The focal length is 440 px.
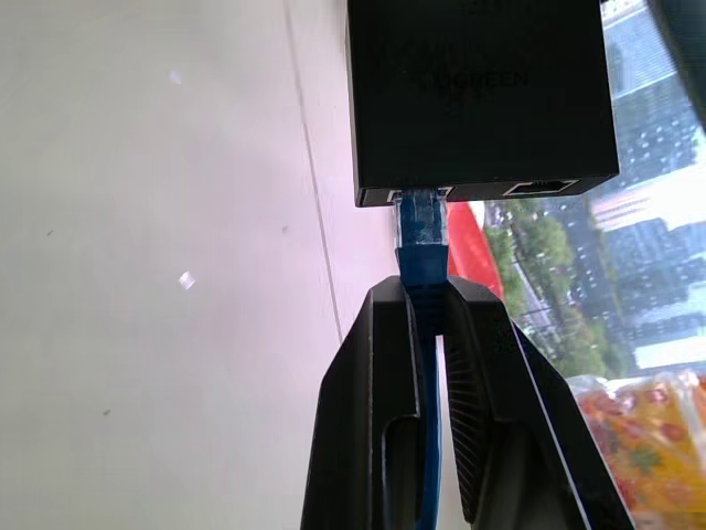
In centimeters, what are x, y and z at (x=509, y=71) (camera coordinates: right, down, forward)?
(3.4, -4.0, 9.0)

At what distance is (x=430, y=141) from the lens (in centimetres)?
9.0

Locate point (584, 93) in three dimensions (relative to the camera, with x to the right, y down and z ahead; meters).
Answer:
(0.050, -0.036, 0.091)

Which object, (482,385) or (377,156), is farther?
(377,156)

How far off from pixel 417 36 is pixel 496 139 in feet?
0.088

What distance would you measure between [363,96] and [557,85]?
0.041 meters

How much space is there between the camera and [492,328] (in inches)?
2.87

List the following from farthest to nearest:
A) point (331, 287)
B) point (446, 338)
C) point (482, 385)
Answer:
point (331, 287), point (446, 338), point (482, 385)

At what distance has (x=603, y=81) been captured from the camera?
92 mm

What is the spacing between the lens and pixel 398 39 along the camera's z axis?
0.090m

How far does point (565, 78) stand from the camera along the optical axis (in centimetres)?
9.1

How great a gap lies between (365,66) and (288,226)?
17.5 centimetres

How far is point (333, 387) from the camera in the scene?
2.64 inches

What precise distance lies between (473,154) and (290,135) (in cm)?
23.3

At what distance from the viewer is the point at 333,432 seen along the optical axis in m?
0.061

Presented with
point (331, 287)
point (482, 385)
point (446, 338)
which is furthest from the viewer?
point (331, 287)

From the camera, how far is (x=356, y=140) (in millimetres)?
91

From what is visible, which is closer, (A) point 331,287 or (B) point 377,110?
(B) point 377,110

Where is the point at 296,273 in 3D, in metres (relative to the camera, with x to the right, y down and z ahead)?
(-0.029, 0.005, 0.249)

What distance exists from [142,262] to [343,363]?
0.119m

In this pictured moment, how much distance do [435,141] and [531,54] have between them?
2.7 cm

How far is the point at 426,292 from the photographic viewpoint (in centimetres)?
9.2
